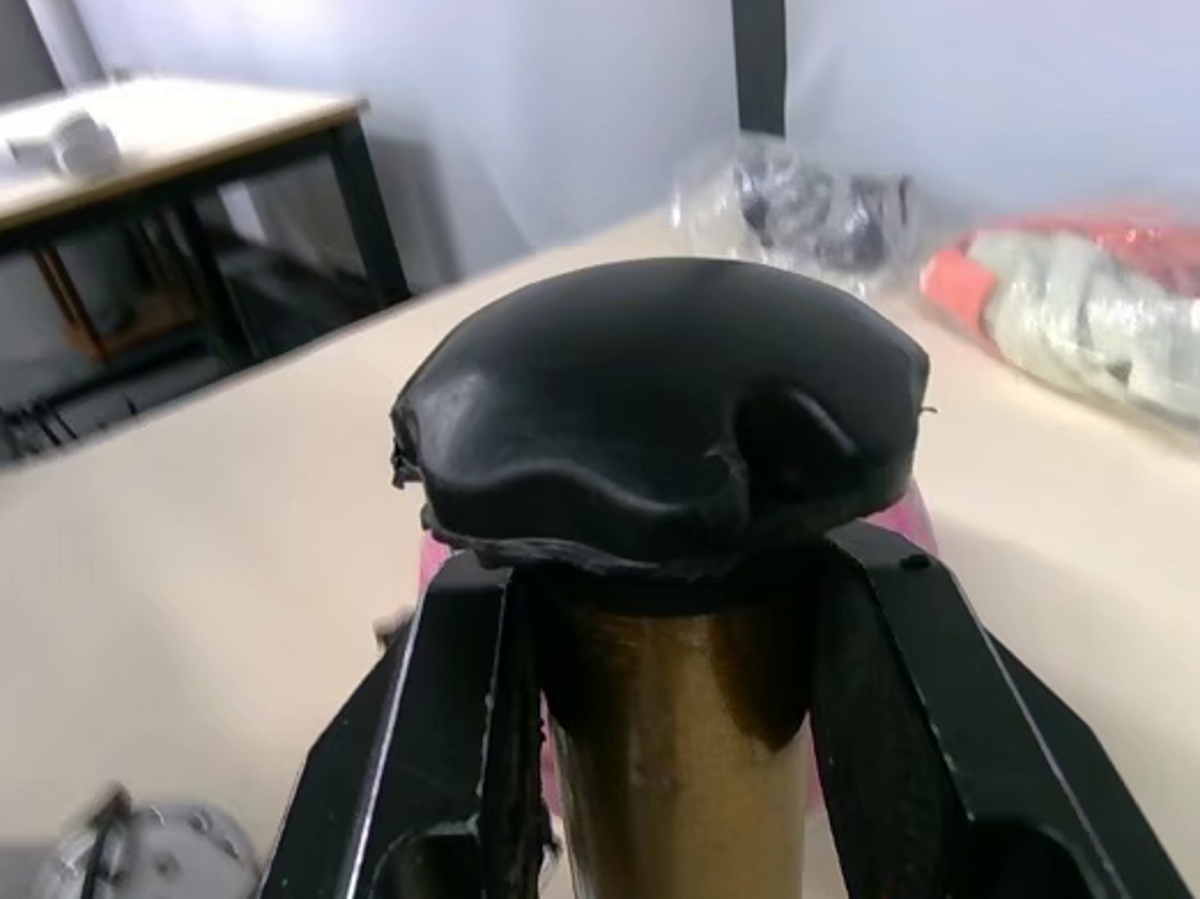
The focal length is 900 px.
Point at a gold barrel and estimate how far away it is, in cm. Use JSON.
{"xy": [677, 711], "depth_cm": 8.2}
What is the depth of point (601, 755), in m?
0.09
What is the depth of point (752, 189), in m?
0.71
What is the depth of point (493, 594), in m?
0.07
